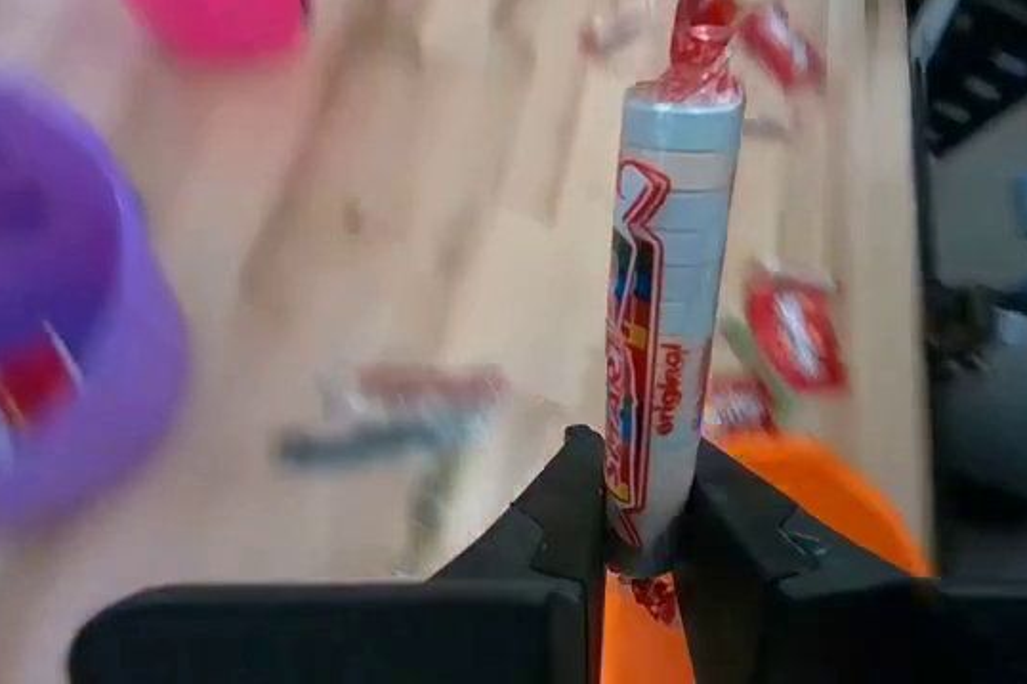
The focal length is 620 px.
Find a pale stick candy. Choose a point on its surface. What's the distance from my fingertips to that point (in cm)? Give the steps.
Where the fingertips would meet: pixel (637, 454), depth ≈ 11.0 cm
Pale stick candy: pixel (661, 283), depth ≈ 6.9 cm
Forward = object depth − fingertip depth = 6.9 − 11.0 = -4.1 cm
Right of the fingertips ≈ -0.1 cm
Down from the fingertips ≈ -2.6 cm
Total distance = √(forward² + right² + down²) = √((-4.1)² + (-0.1)² + (-2.6)²) = 4.9 cm
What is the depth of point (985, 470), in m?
0.476
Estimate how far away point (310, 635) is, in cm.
3.6
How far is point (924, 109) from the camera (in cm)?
60.5
